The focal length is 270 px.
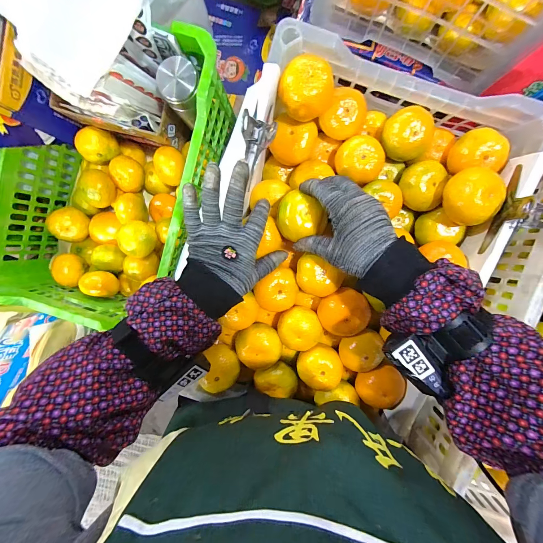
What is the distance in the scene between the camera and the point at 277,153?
15.49 inches

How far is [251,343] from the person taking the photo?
387 mm

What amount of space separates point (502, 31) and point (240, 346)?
60.1cm

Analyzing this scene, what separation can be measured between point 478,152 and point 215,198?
34.8 cm

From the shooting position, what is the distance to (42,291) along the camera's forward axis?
1.673ft

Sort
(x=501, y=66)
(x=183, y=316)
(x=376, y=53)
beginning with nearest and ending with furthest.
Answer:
1. (x=183, y=316)
2. (x=501, y=66)
3. (x=376, y=53)

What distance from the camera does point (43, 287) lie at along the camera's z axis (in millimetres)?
518

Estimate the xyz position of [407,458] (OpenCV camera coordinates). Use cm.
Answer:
(11.7, 16.1, 23.1)

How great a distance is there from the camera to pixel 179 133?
50.5 cm

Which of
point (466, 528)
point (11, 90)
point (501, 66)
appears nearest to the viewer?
point (466, 528)

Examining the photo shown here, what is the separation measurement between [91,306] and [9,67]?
14.85 inches

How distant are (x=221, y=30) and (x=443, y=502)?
2.775ft

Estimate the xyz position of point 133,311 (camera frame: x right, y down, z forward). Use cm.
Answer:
(-14.6, 4.3, 28.4)

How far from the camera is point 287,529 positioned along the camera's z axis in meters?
0.145

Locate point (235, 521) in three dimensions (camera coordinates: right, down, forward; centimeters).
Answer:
(-2.0, 14.2, 15.3)

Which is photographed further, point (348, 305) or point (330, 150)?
point (330, 150)

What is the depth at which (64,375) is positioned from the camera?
256mm

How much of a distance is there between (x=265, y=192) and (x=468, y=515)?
38.0 centimetres

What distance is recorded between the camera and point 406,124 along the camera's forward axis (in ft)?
1.159

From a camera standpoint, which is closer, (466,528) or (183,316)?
(466,528)

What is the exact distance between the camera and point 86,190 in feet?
1.639

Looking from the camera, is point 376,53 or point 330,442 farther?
point 376,53

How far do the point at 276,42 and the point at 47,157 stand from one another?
1.517ft
